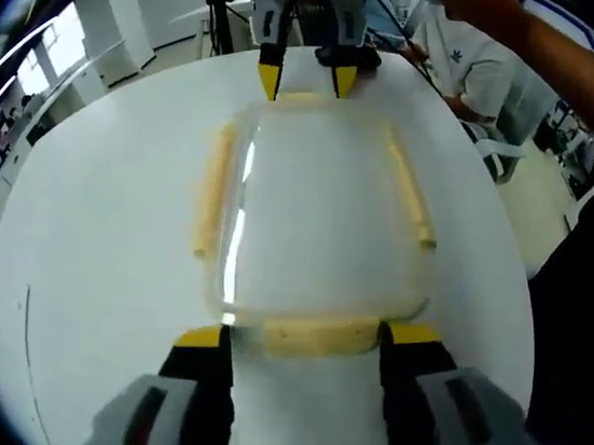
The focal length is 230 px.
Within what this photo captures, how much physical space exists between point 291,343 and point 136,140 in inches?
10.85

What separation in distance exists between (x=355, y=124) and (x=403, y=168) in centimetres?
6.6

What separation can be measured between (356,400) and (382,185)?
149 mm

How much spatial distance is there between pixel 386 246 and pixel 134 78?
3903mm

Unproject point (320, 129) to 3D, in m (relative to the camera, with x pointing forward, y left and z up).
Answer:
(0.195, -0.021, 0.085)

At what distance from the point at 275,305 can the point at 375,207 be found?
0.310 ft

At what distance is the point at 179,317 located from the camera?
12.5 cm

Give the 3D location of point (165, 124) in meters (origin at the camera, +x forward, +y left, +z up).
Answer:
(0.222, 0.159, 0.117)

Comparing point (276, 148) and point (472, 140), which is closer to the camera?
point (276, 148)

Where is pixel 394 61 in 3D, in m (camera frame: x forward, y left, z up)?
(0.287, -0.162, 0.272)

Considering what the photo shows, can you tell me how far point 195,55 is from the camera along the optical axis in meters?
2.181

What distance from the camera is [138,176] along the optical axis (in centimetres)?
18.5

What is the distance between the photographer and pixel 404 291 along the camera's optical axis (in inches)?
4.96

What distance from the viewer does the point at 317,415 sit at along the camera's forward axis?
9.5cm

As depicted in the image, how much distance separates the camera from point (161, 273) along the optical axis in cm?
13.9

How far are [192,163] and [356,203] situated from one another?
0.475ft

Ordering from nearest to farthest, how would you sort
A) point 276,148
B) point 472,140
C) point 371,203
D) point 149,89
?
point 371,203
point 276,148
point 149,89
point 472,140

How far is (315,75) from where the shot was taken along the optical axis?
0.252m

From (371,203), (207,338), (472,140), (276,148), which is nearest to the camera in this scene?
(207,338)

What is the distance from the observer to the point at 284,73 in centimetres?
25.8

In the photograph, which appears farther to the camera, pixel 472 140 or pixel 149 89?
pixel 472 140

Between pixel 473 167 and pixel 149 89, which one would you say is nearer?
pixel 473 167

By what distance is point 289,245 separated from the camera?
0.144 metres
